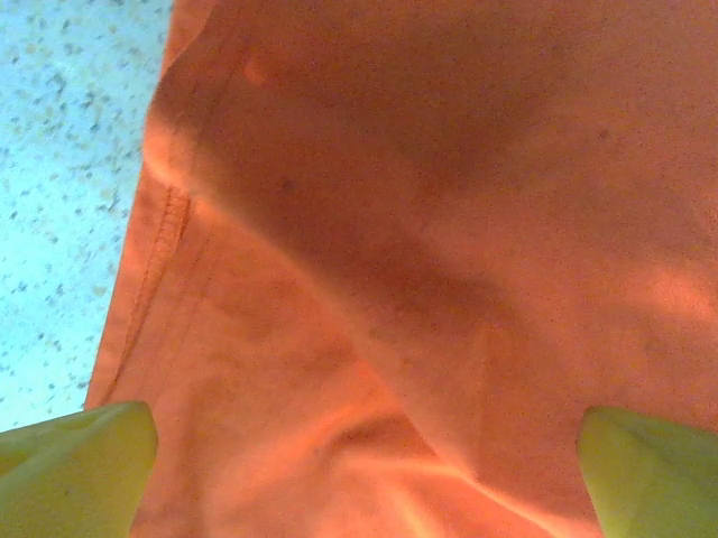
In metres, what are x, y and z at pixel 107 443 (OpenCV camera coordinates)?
(-0.045, 0.032, 0.078)

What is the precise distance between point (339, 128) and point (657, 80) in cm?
10.5

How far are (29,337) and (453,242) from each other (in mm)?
160

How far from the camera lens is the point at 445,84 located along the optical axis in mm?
141

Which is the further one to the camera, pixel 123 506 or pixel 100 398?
pixel 100 398

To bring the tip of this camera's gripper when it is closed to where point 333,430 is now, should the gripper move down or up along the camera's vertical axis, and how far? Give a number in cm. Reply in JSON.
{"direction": "down", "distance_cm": 2.9}

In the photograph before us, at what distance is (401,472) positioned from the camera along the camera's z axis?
17.1 cm

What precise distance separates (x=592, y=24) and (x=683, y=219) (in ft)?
0.24

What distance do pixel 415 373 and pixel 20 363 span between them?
14.9cm

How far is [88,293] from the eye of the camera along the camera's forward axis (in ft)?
0.52

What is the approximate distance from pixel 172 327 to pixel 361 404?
76 mm

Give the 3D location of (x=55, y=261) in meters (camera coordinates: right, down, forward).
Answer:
(-0.109, -0.002, 0.155)

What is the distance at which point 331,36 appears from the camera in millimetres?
137

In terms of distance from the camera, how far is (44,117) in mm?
145

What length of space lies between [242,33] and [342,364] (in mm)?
117

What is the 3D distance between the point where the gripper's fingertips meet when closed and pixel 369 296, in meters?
0.06

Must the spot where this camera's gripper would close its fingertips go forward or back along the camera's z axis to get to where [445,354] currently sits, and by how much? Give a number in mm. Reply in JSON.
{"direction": "forward", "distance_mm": 62}

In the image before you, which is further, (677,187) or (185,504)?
(185,504)

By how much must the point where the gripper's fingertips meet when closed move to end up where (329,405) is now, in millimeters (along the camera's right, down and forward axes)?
(-13, 18, 73)

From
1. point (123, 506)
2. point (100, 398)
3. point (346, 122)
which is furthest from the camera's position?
point (100, 398)

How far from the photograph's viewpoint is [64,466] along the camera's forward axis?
6.8 cm

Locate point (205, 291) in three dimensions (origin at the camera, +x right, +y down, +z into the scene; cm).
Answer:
(-5.5, 0.8, 15.7)

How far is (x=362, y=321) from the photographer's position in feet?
0.50

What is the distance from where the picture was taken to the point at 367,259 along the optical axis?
0.15 m

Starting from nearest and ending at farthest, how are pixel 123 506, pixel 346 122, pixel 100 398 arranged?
pixel 123 506, pixel 346 122, pixel 100 398

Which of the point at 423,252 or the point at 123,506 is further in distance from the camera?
the point at 423,252

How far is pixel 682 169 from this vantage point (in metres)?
0.15
